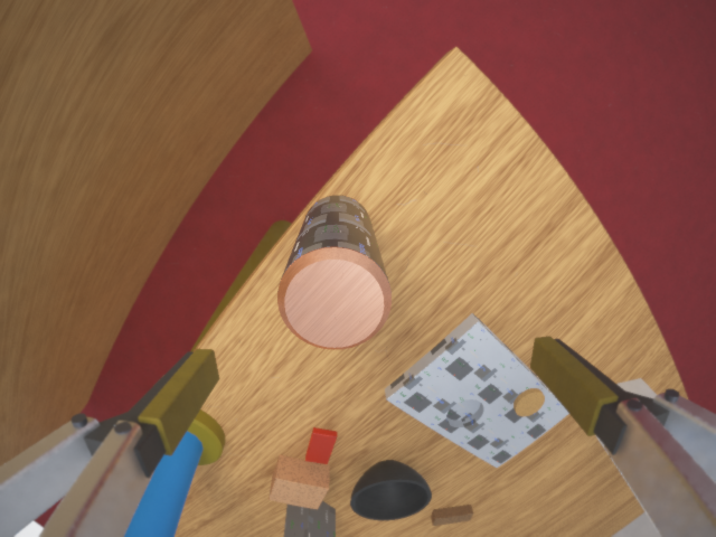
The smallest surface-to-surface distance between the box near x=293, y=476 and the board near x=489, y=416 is 13.1 centimeters.
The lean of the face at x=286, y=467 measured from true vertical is 0°.
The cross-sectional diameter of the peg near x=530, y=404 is 3.6 centimeters.
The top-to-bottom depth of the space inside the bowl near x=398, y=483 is 4.3 centimeters.
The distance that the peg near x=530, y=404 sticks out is 0.7 centimeters.
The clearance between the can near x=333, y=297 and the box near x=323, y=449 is 19.4 centimeters.
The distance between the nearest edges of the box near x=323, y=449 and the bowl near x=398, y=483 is 4.0 centimeters.
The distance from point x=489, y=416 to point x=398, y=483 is 14.9 centimeters.
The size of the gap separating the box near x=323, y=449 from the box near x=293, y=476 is 0.9 centimeters.
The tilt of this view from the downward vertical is 22°.
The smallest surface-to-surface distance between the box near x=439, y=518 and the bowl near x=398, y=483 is 9.3 centimeters.
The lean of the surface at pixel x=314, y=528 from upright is 0°.
